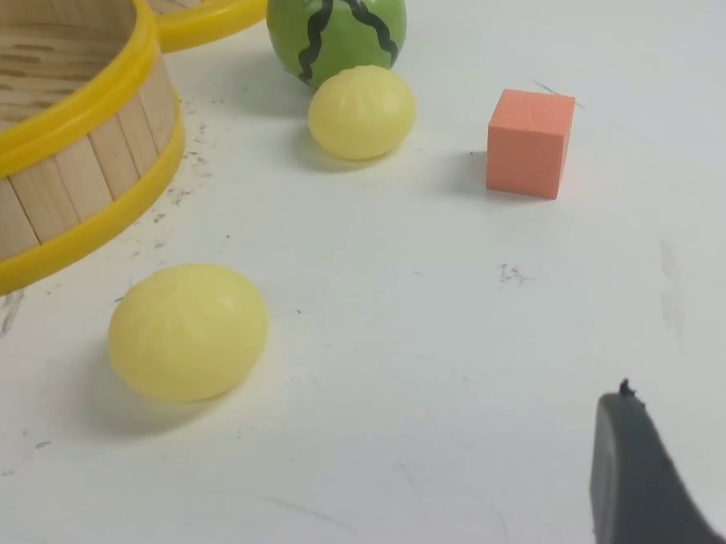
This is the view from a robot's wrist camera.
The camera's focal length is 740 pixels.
Suppose someone exchanges the positions of the striped watermelon ball at x=335, y=17 and the orange cube at x=531, y=124; where would the striped watermelon ball at x=335, y=17 sit relative to the orange cube at x=531, y=124 in the photo, left or right?
[A] left
[B] right
Answer: B
Sorting the orange cube at x=531, y=124 and the striped watermelon ball at x=335, y=17 by pixel x in ascending order, which comes first, the striped watermelon ball at x=335, y=17 or the orange cube at x=531, y=124?
[A] the orange cube
[B] the striped watermelon ball
Answer: B
If you rotated this photo by 180 degrees, would the striped watermelon ball at x=335, y=17 be the lower of the two, compared with the orange cube at x=531, y=124?
[A] no
[B] yes
Answer: B
